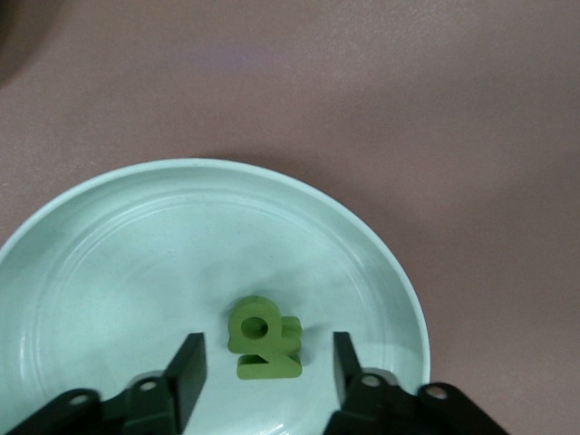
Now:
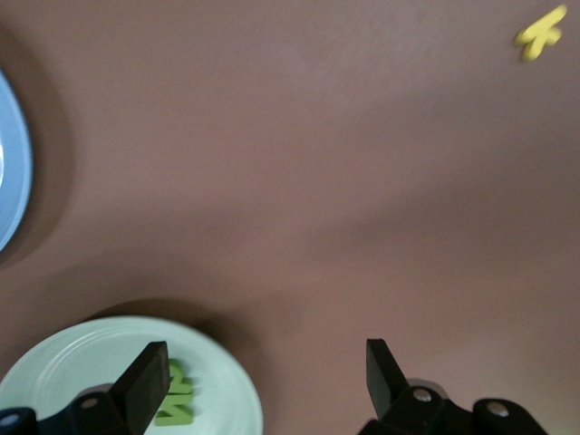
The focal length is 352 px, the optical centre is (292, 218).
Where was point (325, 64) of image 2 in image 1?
out of view
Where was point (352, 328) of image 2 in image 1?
[550, 222]
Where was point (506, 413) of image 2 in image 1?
on the gripper
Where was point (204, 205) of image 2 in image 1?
out of view
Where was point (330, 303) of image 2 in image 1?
[515, 174]
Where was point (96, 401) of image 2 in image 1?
on the gripper
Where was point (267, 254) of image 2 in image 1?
[414, 80]
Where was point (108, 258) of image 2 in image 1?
[145, 89]
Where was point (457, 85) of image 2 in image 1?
out of view
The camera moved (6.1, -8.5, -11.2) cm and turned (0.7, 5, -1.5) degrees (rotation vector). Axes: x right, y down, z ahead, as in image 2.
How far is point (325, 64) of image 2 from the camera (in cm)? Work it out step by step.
Match in image 1: out of view, so can't triangulate
Depth by eye ≈ 24.7 cm
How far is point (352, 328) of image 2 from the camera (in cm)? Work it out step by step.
Match in image 1: (550, 222)
Lens distortion: small
Without the rotation = (550, 222) rotated by (-0.7, -5, 1.5) degrees = (505, 232)
Parallax in x = 505 - 352 = 153 px
Pixels from centre = 505 - 292 = 213 px
Depth = (focal length * move right - pixels from centre * move ahead) / parallax = (352 * 6.1 - 213 * (-11.2)) / 153 = (2147.2 - (-2385.6)) / 153 = 4532.8 / 153 = 29.6 cm
